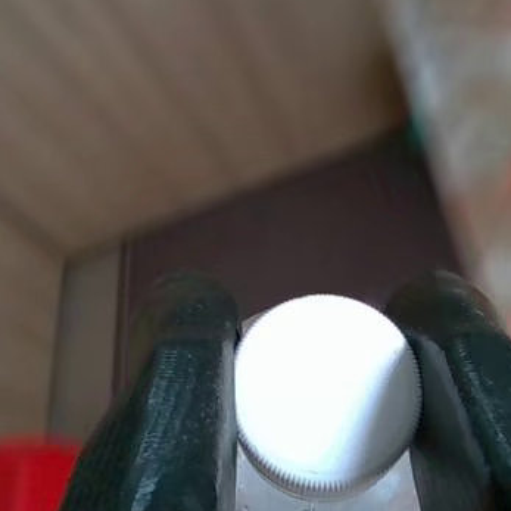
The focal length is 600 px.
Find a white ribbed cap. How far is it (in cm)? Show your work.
Pixel: (327, 390)
Endpoints: (328, 295), (328, 495)
Apparent size = 495 - 295 = 200 px
Physical size ≈ 2.7 cm
Distance = focal length × physical size / apparent size = 600 × 2.7 / 200 = 8.1 cm
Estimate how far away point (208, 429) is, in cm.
6.1
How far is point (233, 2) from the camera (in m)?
0.943
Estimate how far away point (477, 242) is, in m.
0.240
